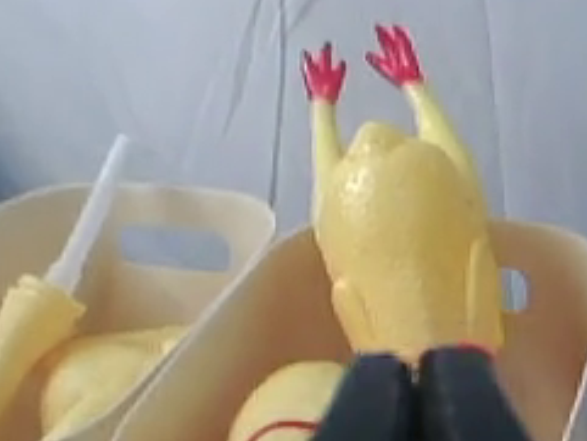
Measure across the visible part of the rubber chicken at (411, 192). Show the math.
True span ≈ 8.4 cm
Opposite edges: (313, 212), (478, 180)
Span in the image = √((478 - 313)² + (212 - 180)²) = 168 px
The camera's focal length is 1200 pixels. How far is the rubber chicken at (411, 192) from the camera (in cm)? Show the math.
Distance = focal length · true span / span in the image = 1200 · 8.4 / 168 = 60.0 cm
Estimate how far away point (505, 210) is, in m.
0.800
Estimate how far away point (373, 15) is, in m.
0.784
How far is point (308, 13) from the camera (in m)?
0.803
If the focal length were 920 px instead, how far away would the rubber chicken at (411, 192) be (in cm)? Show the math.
Distance = focal length · true span / span in the image = 920 · 8.4 / 168 = 46.0 cm
